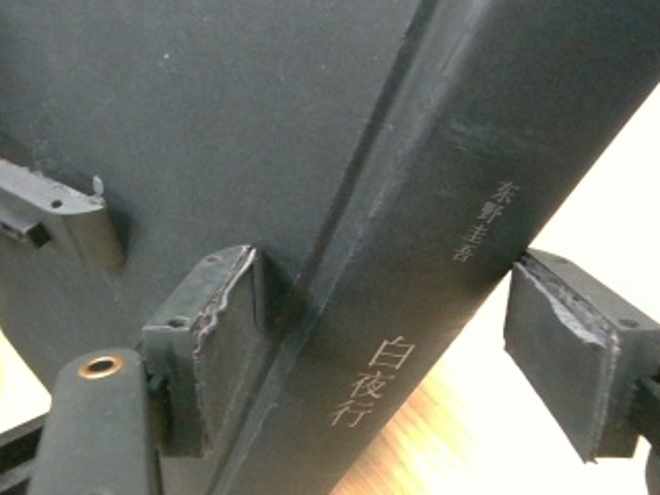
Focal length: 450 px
depth from camera for point [207, 118]
No need to be exact.
about 89 mm
depth from camera for point [399, 444]
No need to be exact.
about 198 mm
depth from camera for point [322, 196]
No need to be exact.
about 76 mm
depth from camera for point [260, 304]
No need to be exact.
about 90 mm
